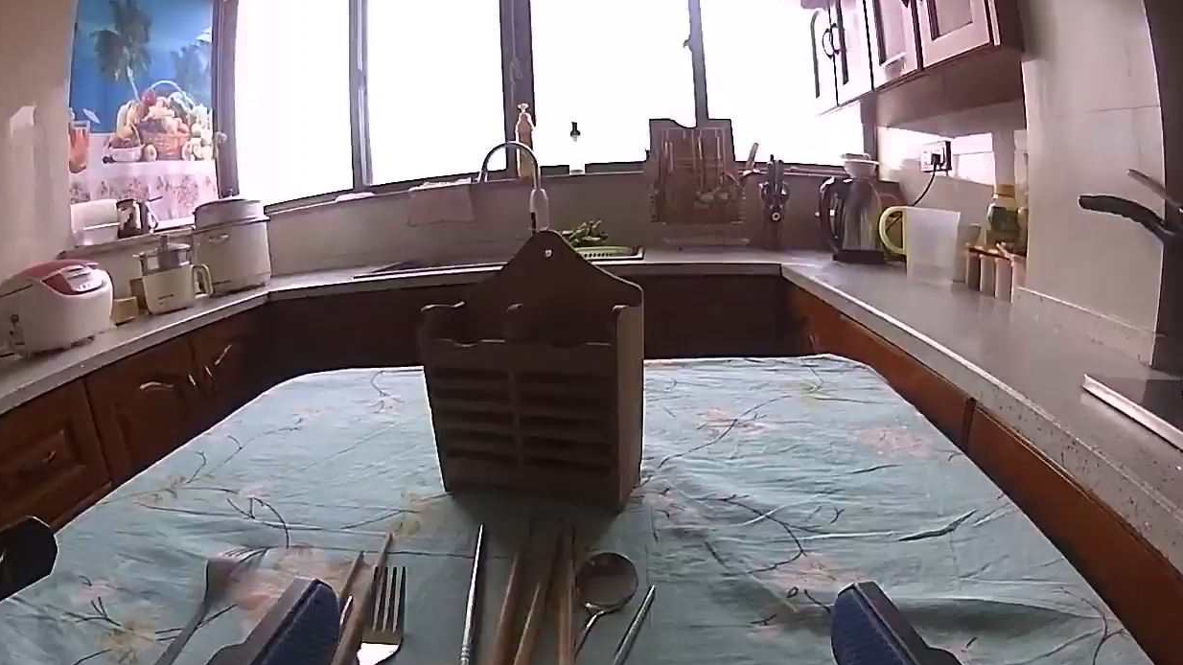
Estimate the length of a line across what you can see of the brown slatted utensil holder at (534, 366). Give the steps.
True size ≈ 17.7 cm
Opposite edges: (529, 490), (533, 235)
Size in the image = sqrt((533 - 529)^2 + (490 - 235)^2) = 255 px
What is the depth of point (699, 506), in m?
0.373
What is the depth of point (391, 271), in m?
1.544
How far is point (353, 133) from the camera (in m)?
1.921
